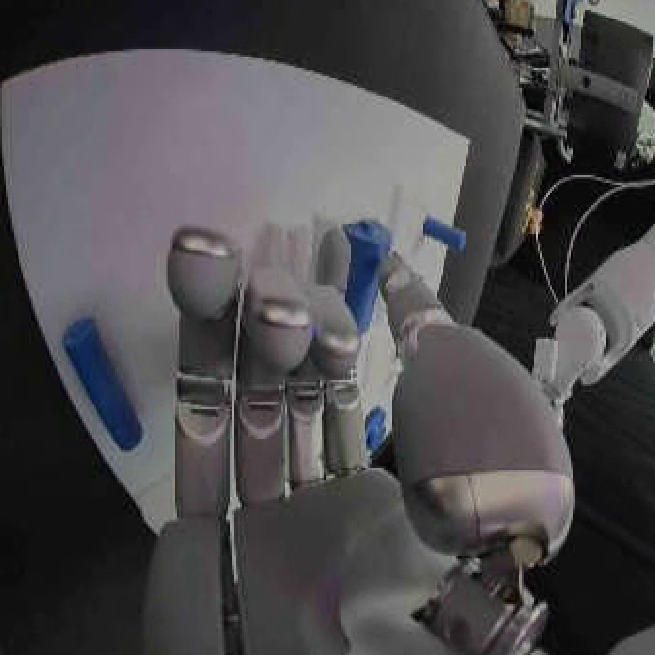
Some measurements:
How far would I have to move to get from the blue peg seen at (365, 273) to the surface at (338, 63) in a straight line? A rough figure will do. Best guess: 10 centimetres.
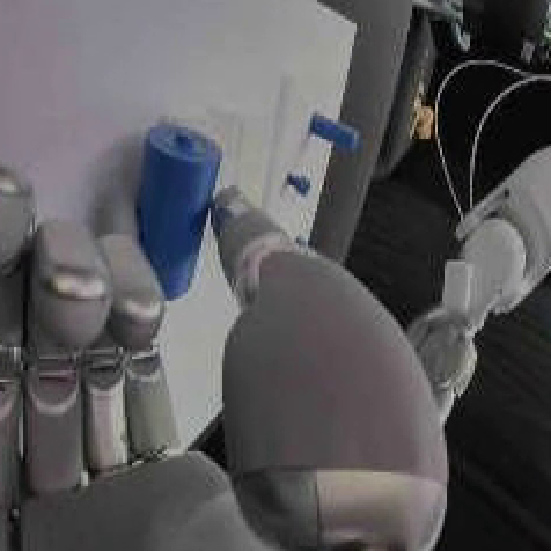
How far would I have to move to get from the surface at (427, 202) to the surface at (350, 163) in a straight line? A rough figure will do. Best guess: 274 centimetres.
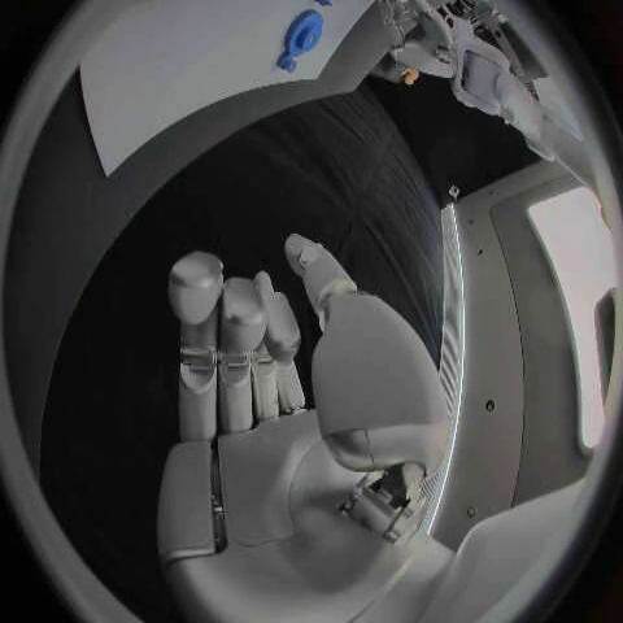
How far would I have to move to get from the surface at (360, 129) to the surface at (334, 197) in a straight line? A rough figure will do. Best guess: 92 centimetres.
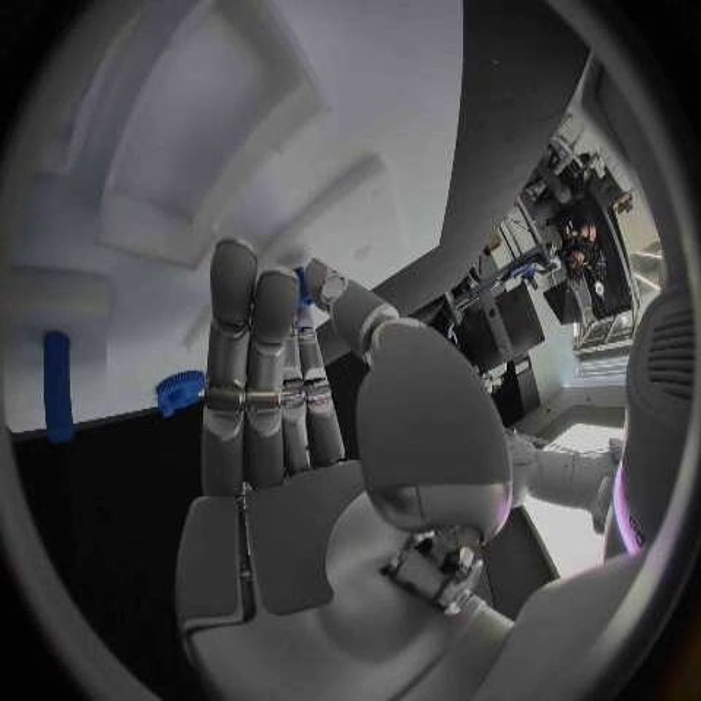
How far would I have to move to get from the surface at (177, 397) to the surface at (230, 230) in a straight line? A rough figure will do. Best guess: 19 centimetres.
